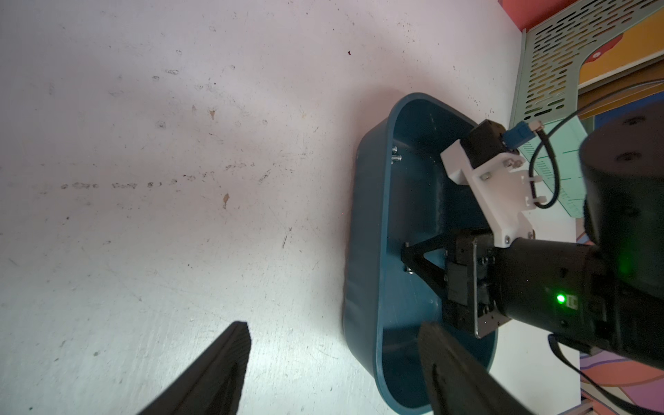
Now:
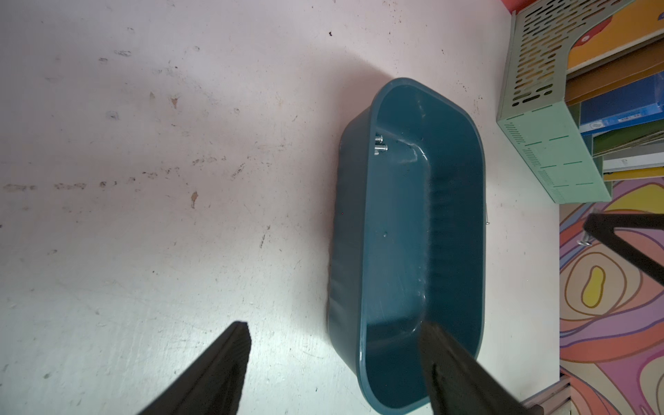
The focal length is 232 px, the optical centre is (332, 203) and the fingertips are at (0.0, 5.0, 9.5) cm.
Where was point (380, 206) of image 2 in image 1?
[394, 214]
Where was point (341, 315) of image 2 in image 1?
[357, 316]
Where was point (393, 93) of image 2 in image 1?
[408, 106]
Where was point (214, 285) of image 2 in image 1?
[241, 280]
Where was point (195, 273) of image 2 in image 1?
[224, 269]
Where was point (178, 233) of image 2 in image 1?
[211, 231]
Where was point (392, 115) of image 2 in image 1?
[407, 128]
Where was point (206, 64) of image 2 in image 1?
[240, 81]
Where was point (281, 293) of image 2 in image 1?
[300, 292]
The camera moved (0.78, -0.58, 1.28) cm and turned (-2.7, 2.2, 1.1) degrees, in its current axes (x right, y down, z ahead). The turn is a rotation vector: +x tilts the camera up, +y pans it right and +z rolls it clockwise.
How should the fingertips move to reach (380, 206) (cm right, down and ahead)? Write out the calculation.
In image 1: (394, 214)
Lens distortion: small
Without the rotation = (394, 214) rotated by (2.7, -2.2, -1.1) degrees = (385, 202)
Disparity in x = 385 - 380 = 5 px, too small to triangulate
Depth ≈ 25.0 cm
Right of the camera = (x - centre x) · depth / focal length = (380 - 332) · 25.0 / 232 = 5.2 cm
Down from the camera = (y - centre y) · depth / focal length = (206 - 203) · 25.0 / 232 = 0.3 cm
From the fingertips = (right, down, depth) - fingertips = (5.2, 0.3, 25.0) - (0.0, 5.0, 9.5) = (5.2, -4.7, 15.5) cm
Between the fingers? no
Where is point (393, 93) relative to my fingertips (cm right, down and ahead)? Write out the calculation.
In image 1: (408, 106)
Lens distortion: small
Without the rotation = (408, 106) rotated by (2.7, -2.2, -1.1) degrees = (398, 93)
Disparity in x = 398 - 393 = 5 px, too small to triangulate
Depth ≈ 19.3 cm
Right of the camera ≈ 5.1 cm
Down from the camera ≈ -8.6 cm
From the fingertips = (right, down, depth) - fingertips = (5.1, -8.6, 19.3) - (0.0, 5.0, 9.5) = (5.1, -13.6, 9.8) cm
Between the fingers? no
